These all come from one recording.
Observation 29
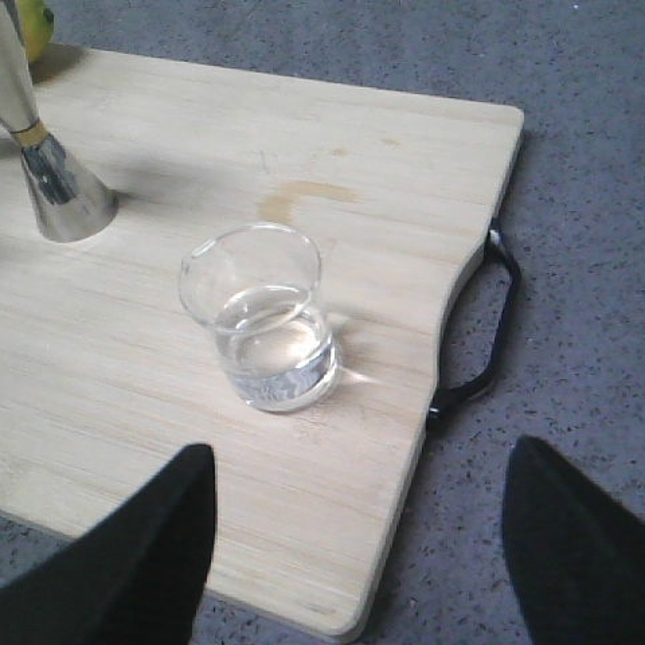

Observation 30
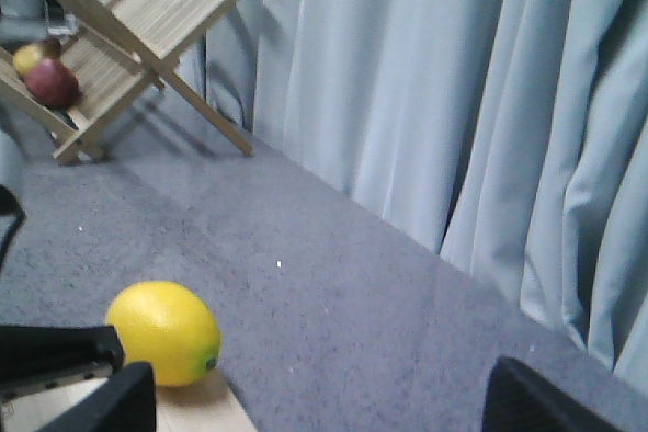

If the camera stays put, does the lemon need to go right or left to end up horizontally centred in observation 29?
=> Right
